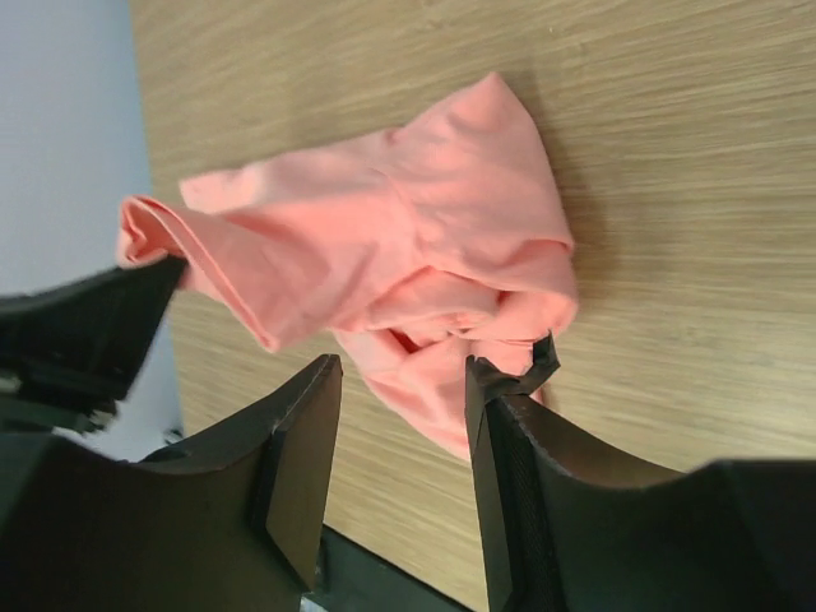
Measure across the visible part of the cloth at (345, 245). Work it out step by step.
Actual span ≈ 23.2 cm
Endpoints: (313, 150), (405, 420)
Span in pixels = sqrt((405 - 313)^2 + (420 - 150)^2) = 285 px
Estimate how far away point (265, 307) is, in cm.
26.7
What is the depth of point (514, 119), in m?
0.293
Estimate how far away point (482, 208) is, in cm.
27.2
